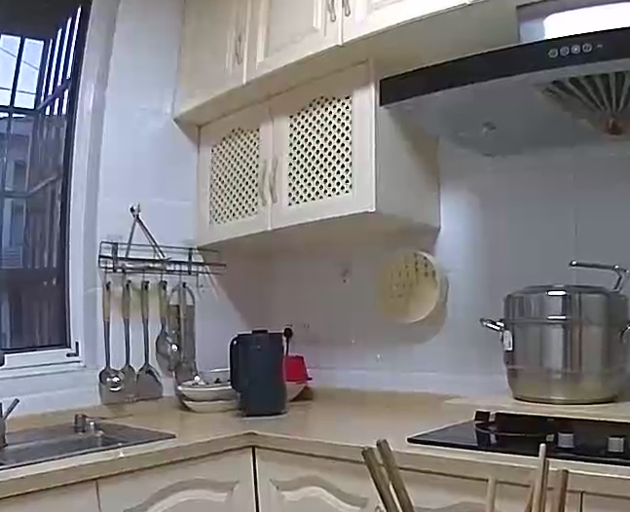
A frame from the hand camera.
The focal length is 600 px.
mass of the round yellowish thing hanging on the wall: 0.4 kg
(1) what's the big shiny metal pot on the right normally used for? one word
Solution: cooking
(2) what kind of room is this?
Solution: it's a kitchen with cream cabinets and a tiled wall.
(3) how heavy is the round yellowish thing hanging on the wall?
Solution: it has a mass of 0.4 kg.
(4) The beige counter at (223, 439) or the steel pot at (566, 344), farther from camera? Tell me briefly.
Solution: The more distant is the beige counter.
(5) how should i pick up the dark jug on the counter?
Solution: by its handle, keeping it upright
